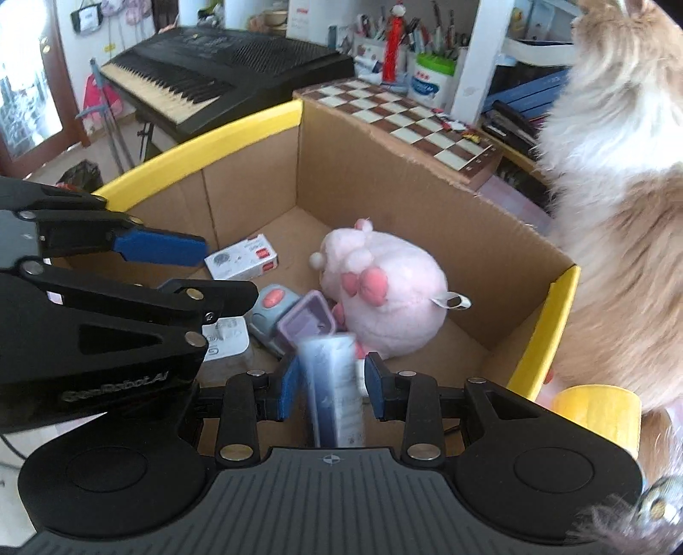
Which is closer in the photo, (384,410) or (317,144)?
(384,410)

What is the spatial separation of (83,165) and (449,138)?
1.466m

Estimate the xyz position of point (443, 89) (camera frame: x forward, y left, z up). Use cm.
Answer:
(44.9, -19.4, 33.3)

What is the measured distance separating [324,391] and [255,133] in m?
0.185

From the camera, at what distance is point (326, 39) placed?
574 mm

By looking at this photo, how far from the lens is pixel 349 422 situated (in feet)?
0.394

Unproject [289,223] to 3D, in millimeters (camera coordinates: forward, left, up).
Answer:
(297, 39, 57)

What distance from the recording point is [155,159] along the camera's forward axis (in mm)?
164

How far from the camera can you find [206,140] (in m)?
0.184

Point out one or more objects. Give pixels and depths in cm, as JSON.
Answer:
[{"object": "blurred bottle", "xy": [337, 384], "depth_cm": 12.1}]

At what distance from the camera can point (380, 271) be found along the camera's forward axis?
6.85 inches

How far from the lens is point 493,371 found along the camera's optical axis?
18.0 cm

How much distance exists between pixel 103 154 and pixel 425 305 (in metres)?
2.273

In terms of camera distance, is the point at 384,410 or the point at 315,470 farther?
the point at 384,410

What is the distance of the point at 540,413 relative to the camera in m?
0.062

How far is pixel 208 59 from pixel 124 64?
441mm

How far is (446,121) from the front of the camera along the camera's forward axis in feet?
1.257

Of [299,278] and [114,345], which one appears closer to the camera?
[114,345]
